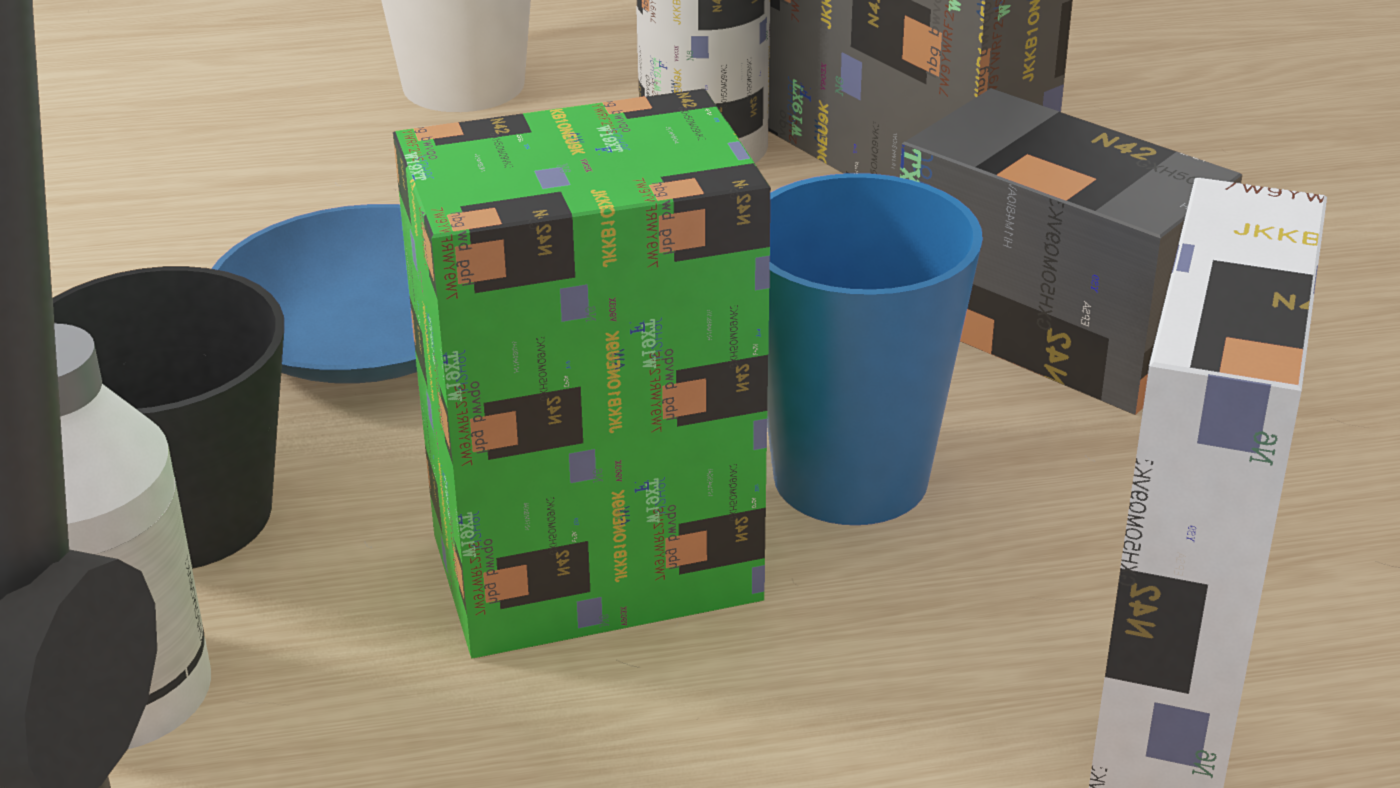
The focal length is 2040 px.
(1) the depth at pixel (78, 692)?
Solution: 43.6cm
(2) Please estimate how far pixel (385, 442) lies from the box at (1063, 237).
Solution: 26.3cm
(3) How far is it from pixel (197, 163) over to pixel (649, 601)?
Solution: 38.8cm
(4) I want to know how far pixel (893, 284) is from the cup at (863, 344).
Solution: 7.1cm
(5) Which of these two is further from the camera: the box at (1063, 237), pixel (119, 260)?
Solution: pixel (119, 260)
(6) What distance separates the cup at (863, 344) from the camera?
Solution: 66.4cm
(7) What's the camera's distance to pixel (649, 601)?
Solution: 67.0cm
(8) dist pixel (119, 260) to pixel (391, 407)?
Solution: 17.0cm
